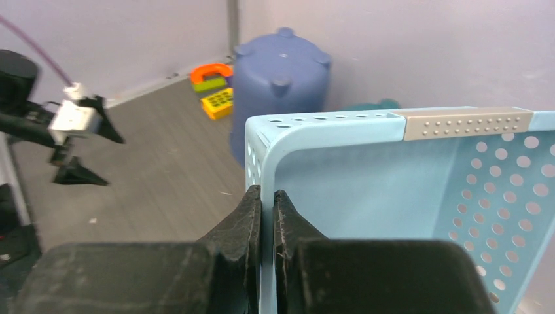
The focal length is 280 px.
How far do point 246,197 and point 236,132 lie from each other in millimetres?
559

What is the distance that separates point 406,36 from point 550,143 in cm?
39.2

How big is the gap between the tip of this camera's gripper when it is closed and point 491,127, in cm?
12.6

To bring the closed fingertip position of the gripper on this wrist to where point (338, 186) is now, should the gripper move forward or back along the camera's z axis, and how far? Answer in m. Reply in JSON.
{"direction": "forward", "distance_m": 0.065}

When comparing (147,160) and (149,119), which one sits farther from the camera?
(149,119)

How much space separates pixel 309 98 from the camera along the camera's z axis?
0.540 m

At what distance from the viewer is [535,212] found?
201 mm

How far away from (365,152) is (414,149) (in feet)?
0.154

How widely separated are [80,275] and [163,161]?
732 millimetres

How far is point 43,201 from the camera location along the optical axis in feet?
2.079

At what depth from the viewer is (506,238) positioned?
219 millimetres

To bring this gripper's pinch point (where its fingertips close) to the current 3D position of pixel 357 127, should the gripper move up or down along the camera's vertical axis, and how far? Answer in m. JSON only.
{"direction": "up", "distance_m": 0.033}

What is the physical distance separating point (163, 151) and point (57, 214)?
0.871 feet

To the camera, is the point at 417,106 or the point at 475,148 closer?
the point at 475,148

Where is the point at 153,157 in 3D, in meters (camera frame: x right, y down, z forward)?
(-0.308, -0.006, 0.721)

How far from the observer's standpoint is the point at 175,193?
669 millimetres

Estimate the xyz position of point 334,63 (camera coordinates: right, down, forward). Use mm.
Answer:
(148, -237, 686)

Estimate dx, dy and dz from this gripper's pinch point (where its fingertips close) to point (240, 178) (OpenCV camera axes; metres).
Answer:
(-0.080, 0.026, 0.555)

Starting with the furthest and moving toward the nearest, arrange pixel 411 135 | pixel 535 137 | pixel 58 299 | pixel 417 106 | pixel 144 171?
pixel 144 171, pixel 417 106, pixel 535 137, pixel 411 135, pixel 58 299

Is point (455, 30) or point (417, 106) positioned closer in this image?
point (455, 30)

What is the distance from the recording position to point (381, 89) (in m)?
0.611

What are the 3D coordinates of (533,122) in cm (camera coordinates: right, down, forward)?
(14.9, -2.2, 16.1)

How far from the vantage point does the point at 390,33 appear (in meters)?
0.535

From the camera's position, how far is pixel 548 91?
0.386 meters

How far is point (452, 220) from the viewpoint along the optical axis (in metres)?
0.254

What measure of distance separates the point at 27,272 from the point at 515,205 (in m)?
0.763

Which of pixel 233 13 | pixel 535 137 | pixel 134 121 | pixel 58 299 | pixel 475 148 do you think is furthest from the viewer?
pixel 233 13
